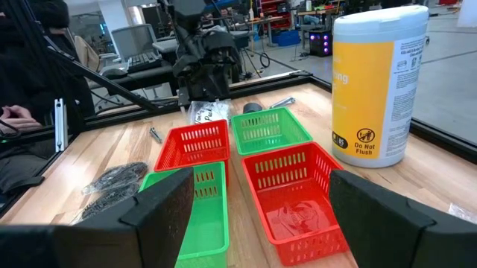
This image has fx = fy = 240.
How far away along the pointing direction is the red basket at pixel (287, 172) from the gripper fingertips in mm? Tell me briefly.
Around 222 mm forward.
What side-to-side motion aligns the claw with the red basket at pixel (287, 172) in mm? Answer in a sentence.
I'd say 62 mm right.
